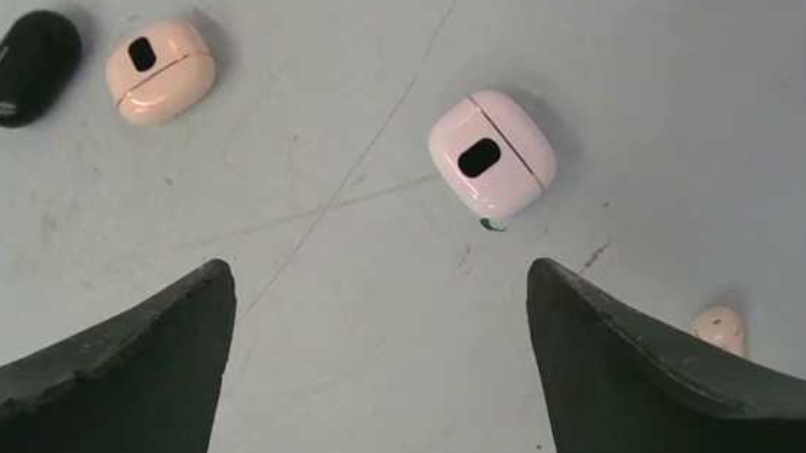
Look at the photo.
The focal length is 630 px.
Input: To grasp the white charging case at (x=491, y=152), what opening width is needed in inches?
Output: 1.7
